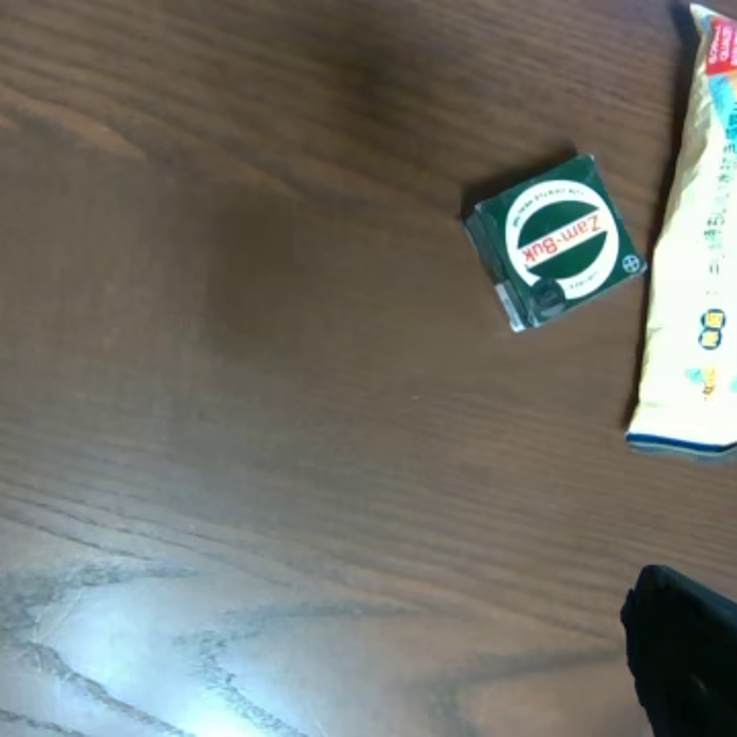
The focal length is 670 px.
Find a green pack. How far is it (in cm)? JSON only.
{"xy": [549, 236], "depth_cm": 30.4}
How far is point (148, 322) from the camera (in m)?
0.30
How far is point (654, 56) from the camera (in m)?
0.34
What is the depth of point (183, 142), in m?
0.31
